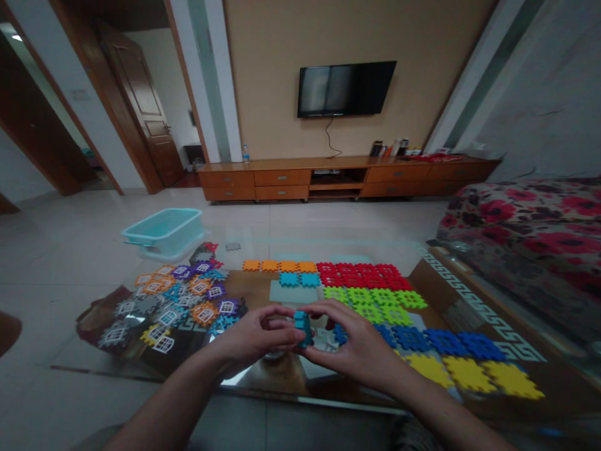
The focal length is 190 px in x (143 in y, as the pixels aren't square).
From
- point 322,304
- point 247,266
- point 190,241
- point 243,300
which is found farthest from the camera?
point 243,300

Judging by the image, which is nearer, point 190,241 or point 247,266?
point 247,266

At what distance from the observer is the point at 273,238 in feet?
6.352

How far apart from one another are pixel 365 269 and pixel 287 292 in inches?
9.70

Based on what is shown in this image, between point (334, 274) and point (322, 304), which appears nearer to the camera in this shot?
point (322, 304)

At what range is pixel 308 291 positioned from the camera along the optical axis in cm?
53.0

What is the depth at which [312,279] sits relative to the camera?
0.558 m

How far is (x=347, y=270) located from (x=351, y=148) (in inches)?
76.17

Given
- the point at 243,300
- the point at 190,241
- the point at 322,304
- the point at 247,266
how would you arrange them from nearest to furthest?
the point at 322,304, the point at 247,266, the point at 190,241, the point at 243,300

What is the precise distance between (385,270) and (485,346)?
239mm

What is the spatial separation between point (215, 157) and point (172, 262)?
175.5 cm

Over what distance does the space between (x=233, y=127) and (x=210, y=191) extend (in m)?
0.805

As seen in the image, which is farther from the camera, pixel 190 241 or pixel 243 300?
pixel 243 300

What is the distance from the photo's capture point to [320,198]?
2029 mm

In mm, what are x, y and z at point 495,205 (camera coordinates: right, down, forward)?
(821, -113, 1036)

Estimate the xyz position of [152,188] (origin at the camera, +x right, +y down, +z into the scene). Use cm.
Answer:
(-194.8, -65.1, 221.2)

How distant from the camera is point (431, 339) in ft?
1.461

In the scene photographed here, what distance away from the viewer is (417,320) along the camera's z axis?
825mm

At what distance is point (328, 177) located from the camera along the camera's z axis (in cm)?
206.6

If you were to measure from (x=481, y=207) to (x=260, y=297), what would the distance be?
1.130 m

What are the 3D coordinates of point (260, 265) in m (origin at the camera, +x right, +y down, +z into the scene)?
(-0.127, 0.165, 0.591)

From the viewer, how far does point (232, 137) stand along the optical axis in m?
1.749

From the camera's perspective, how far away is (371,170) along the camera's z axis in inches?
74.08
